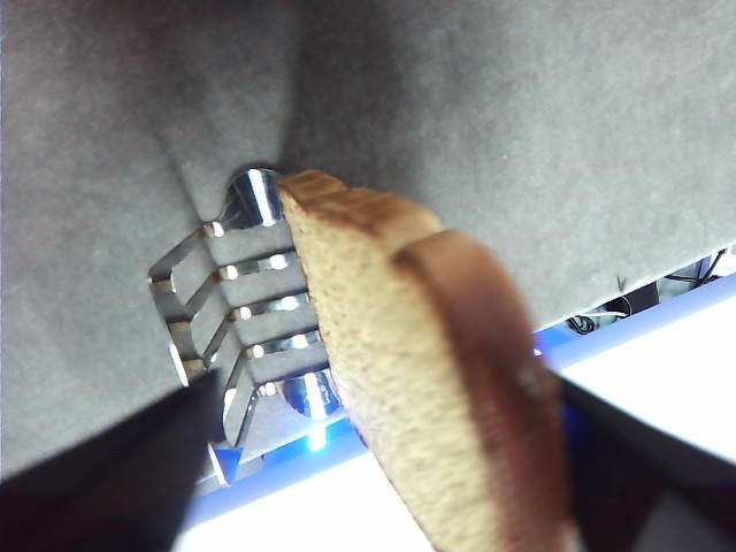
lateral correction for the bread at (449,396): right
